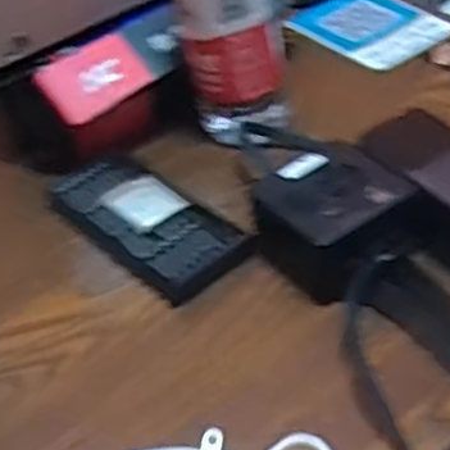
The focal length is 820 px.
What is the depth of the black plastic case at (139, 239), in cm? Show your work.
Edge pixels: (78, 171), (220, 278)
Physical span: about 11.9 cm
Apparent span = sqrt((220 - 78)^2 + (278 - 171)^2) = 178 px
Distance = focal length * physical span / apparent span = 820 * 11.9 / 178 = 54.8 cm
